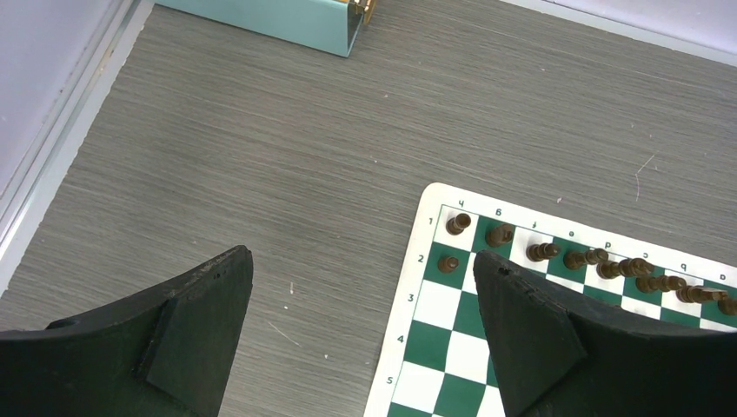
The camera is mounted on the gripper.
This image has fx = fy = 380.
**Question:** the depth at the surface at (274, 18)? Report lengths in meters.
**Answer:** That's 0.362 m.

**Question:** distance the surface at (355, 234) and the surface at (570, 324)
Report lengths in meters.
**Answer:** About 0.281 m.

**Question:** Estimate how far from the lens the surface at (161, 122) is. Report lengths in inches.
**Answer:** It's roughly 14.6 in from the lens.

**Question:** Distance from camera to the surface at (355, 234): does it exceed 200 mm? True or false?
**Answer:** True.

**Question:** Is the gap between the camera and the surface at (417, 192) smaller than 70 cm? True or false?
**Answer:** True.

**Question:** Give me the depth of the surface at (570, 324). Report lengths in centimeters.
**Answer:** Close to 7.7 cm.

